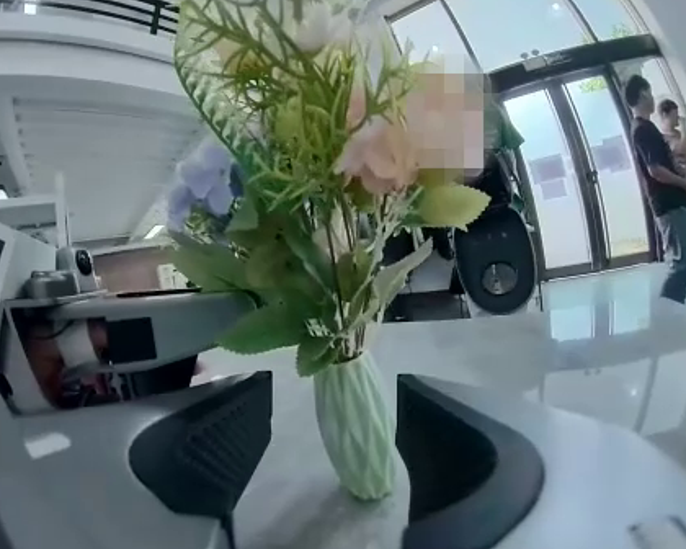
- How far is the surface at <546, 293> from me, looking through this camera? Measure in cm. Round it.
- 223 centimeters
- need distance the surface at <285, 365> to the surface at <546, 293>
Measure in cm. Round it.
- 288 centimeters
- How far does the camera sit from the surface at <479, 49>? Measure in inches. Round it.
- 89 inches
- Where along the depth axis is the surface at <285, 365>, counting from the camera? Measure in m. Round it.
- 0.47 meters
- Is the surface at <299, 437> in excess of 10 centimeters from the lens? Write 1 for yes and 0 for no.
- 1
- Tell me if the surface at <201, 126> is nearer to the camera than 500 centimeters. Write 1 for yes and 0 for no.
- 1
